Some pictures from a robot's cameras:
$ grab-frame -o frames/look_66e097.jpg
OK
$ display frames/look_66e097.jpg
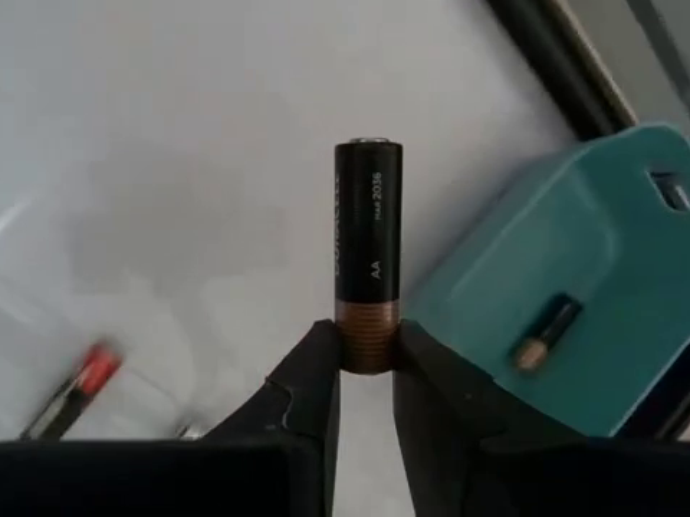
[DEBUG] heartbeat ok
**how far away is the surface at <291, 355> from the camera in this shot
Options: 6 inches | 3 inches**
3 inches

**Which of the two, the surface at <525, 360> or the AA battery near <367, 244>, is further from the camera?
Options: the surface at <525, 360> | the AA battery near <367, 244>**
the surface at <525, 360>

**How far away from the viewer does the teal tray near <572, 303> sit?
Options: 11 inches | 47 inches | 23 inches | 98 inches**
11 inches

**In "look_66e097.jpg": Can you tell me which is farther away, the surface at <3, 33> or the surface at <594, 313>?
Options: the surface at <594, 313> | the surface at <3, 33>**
the surface at <594, 313>

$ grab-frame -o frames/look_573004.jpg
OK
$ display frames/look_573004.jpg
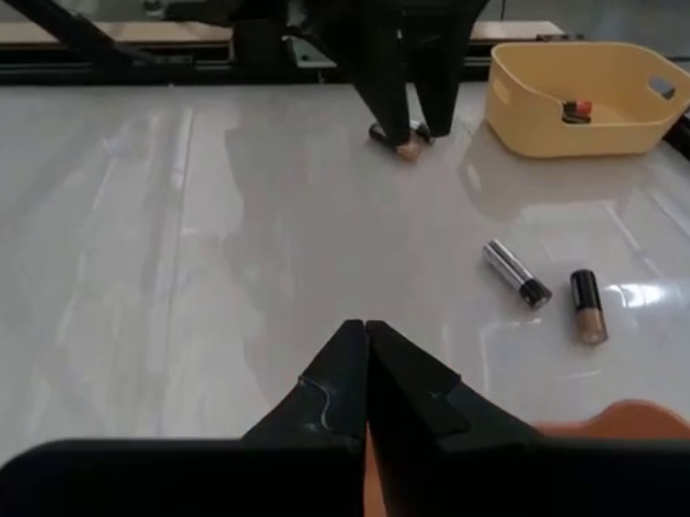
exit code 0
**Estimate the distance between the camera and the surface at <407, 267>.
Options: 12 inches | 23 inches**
12 inches

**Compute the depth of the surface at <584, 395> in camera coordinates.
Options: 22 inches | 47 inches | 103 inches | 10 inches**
10 inches

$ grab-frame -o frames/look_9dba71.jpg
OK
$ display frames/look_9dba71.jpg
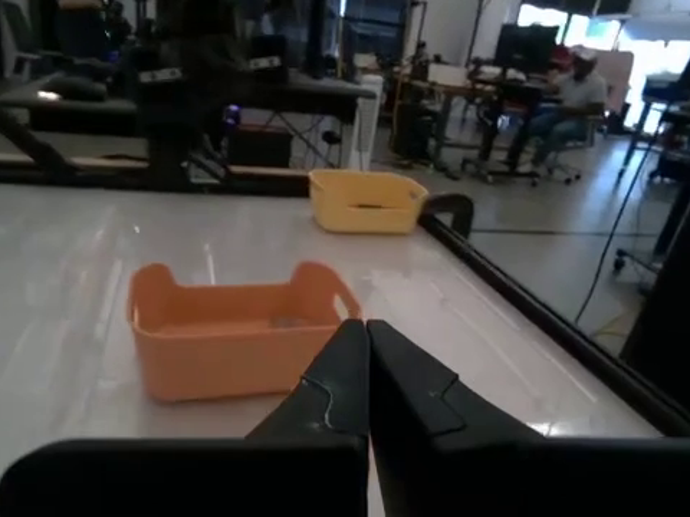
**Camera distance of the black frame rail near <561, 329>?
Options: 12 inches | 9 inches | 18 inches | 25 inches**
18 inches

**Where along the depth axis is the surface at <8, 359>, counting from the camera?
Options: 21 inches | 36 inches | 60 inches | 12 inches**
12 inches

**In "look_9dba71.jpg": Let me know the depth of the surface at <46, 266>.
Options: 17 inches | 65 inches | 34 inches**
17 inches

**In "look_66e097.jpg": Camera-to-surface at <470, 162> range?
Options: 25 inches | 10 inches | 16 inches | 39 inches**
10 inches

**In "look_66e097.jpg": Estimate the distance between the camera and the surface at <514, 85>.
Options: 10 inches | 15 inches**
10 inches

